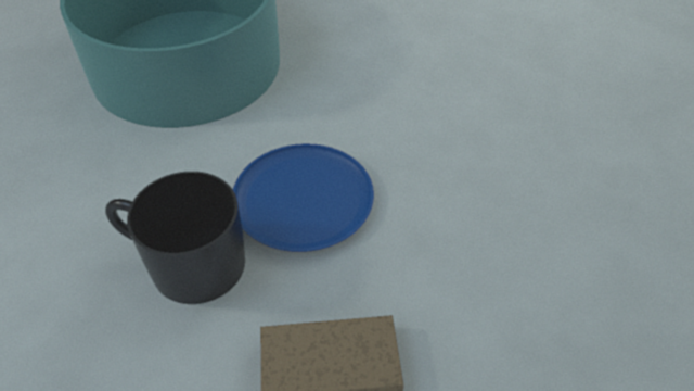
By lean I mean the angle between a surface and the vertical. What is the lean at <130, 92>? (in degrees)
2
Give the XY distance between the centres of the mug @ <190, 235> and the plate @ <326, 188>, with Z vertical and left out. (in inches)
5
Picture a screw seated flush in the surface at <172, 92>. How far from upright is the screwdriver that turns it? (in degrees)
89
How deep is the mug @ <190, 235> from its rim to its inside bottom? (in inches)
3
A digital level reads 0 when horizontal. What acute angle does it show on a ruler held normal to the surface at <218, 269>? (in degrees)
2
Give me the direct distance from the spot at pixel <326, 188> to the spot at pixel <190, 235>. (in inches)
5
